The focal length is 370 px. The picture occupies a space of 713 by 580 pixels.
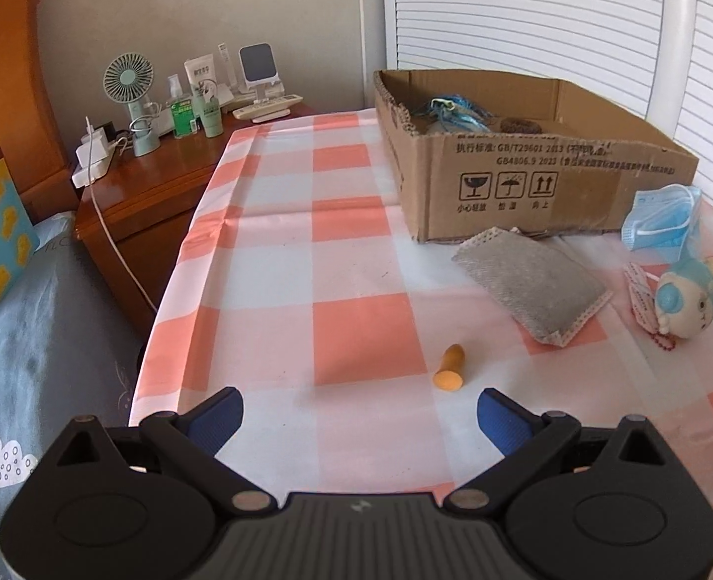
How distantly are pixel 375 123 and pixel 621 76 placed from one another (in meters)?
0.416

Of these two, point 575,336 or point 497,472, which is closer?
point 497,472

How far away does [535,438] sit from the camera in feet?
0.253

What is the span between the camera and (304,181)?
31.6 centimetres

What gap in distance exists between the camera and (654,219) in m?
0.209

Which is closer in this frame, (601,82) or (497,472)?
(497,472)

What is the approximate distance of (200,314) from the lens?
0.673 ft

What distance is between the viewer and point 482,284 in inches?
8.24

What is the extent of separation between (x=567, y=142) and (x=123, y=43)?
2.933 feet

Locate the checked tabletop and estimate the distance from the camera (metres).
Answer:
[285,268], 0.235 metres

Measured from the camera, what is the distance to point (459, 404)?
160mm

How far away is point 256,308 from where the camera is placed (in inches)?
8.31

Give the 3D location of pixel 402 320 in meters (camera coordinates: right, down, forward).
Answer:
(0.025, 0.016, 0.199)

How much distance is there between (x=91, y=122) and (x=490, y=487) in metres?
0.971

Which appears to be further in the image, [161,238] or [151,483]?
[161,238]

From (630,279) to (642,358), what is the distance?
7.0 centimetres

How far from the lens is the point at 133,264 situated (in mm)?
517

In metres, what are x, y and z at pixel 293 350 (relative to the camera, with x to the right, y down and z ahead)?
(-0.033, 0.031, 0.189)
